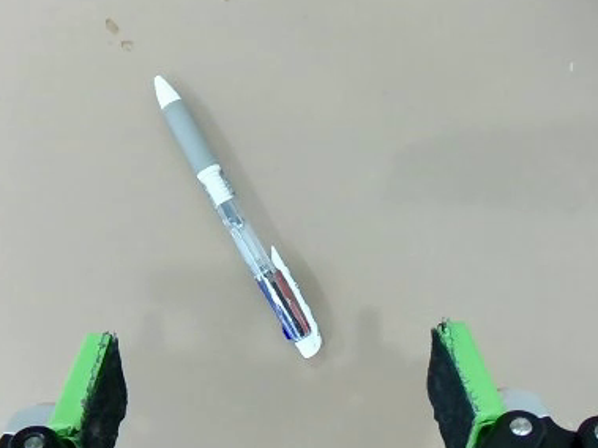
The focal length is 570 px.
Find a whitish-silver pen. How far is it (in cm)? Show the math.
Location: (234, 223)
Endpoints: (160, 76), (314, 353)
Size in pixels = √((314 − 160)² + (353 − 76)²) = 317 px
True size ≈ 13.9 cm
Distance from the camera = focal length × true size / size in pixels = 570 × 13.9 / 317 = 25.0 cm
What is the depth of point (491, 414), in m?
0.10
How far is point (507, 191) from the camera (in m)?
0.23
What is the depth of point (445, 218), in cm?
23.6
